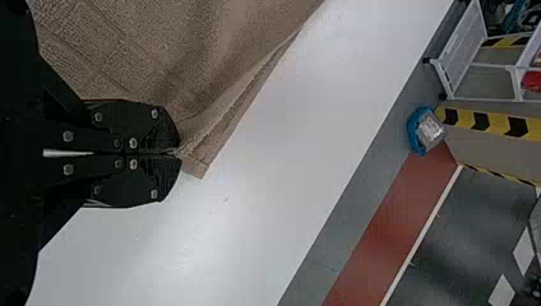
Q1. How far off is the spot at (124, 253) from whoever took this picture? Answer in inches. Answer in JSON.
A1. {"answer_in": 9}

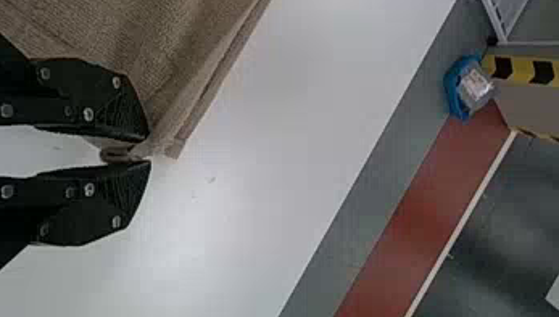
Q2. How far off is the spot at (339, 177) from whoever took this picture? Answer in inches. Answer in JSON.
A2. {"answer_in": 14}

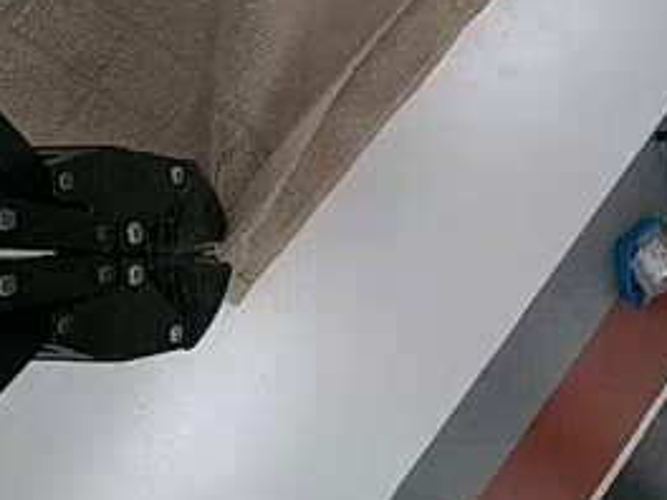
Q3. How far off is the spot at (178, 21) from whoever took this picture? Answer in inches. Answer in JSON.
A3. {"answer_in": 10}

